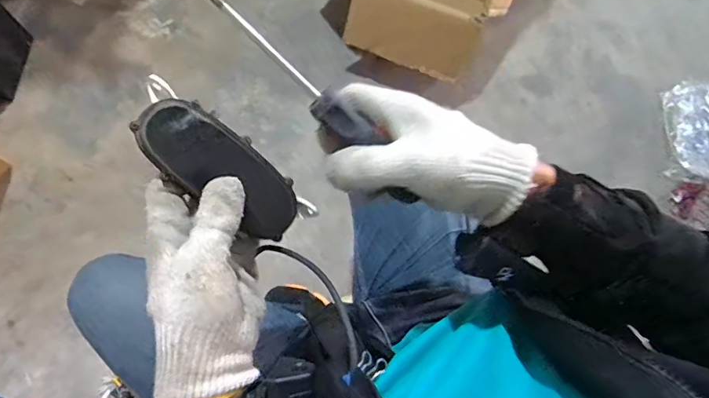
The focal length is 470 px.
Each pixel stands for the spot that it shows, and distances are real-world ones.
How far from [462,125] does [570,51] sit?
100.9cm

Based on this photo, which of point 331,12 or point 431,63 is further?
point 331,12

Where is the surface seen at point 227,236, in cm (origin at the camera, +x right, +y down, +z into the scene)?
(-8.6, 2.5, 32.2)

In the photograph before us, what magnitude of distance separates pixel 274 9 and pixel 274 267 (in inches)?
26.70

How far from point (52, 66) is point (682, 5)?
5.417 feet

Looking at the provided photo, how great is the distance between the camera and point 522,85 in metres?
1.170

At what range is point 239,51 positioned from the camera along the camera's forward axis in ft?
3.848

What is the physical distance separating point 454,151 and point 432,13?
0.784m

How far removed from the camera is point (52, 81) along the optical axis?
1.132 meters

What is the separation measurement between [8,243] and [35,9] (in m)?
0.588

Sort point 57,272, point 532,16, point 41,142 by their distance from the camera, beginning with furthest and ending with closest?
point 532,16
point 41,142
point 57,272

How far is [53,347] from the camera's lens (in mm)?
933

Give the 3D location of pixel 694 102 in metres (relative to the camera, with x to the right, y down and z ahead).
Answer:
(0.784, -0.223, 1.095)

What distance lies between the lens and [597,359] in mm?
352

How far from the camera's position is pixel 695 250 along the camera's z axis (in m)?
0.337

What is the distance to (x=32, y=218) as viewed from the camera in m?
1.018

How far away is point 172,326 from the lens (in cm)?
29.6

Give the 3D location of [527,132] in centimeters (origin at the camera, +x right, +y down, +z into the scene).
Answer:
(41.7, -16.1, 114.5)

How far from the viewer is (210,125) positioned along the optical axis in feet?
1.128

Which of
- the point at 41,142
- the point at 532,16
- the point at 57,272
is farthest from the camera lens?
the point at 532,16

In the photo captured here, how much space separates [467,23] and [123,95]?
786 mm

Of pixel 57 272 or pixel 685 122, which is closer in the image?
pixel 57 272

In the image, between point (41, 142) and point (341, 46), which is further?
point (341, 46)
